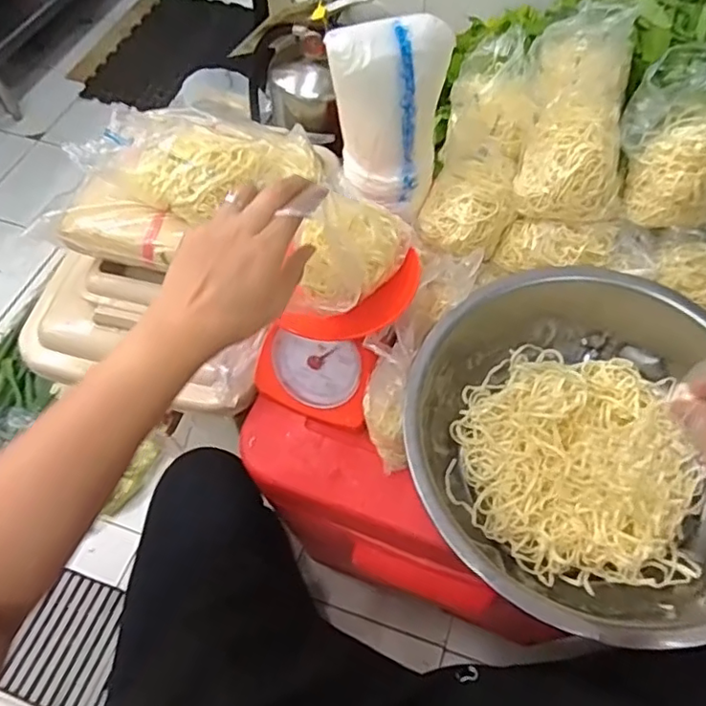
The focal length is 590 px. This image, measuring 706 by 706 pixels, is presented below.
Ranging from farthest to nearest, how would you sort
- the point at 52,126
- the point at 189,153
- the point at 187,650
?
the point at 52,126 → the point at 189,153 → the point at 187,650

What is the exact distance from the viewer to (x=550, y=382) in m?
0.620

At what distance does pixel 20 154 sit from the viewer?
1.774 metres

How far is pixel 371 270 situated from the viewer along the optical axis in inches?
21.64

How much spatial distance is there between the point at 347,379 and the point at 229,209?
26.6cm

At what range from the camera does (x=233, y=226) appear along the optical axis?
0.426 m

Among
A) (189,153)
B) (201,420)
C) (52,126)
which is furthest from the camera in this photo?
(52,126)

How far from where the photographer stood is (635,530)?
1.835 ft

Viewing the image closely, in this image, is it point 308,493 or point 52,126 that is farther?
point 52,126

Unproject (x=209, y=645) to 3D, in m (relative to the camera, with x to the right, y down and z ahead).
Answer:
(-0.136, 0.278, 0.579)

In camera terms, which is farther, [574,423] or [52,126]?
[52,126]

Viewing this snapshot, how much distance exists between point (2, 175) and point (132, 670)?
1641 mm

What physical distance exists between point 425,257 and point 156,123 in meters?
0.325

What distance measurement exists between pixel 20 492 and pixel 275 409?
1.063 ft

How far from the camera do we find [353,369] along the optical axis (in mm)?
641

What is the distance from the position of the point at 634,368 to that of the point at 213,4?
2133 millimetres

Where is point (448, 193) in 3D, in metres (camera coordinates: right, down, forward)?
(0.110, -0.183, 0.662)

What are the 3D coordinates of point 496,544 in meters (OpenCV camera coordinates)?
(0.143, 0.189, 0.582)

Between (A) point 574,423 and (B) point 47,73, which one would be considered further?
(B) point 47,73

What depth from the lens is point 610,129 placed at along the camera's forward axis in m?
0.626

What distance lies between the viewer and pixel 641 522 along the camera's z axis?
559 millimetres

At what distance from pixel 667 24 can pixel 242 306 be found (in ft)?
1.924

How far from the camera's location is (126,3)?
2.155m
